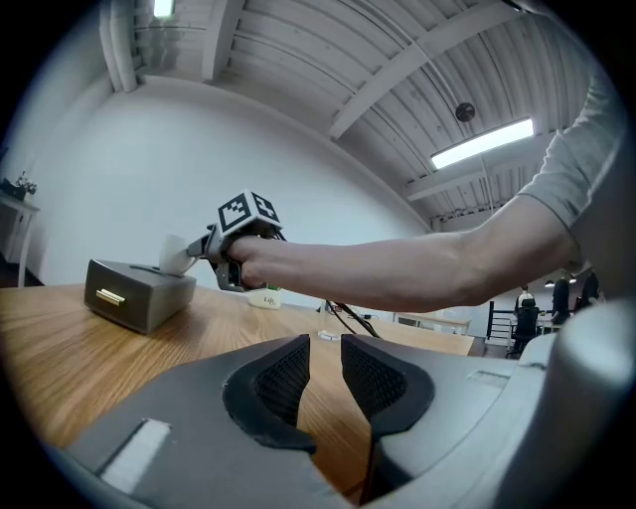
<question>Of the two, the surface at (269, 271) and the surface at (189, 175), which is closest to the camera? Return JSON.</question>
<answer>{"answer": "surface at (269, 271)"}</answer>
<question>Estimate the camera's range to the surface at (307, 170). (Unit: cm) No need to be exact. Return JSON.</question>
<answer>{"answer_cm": 147}</answer>
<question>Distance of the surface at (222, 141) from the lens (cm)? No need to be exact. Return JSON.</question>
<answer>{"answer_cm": 107}</answer>
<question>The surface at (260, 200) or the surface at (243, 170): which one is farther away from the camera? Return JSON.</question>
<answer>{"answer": "surface at (243, 170)"}</answer>
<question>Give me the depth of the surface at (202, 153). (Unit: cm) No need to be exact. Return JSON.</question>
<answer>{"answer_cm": 98}</answer>
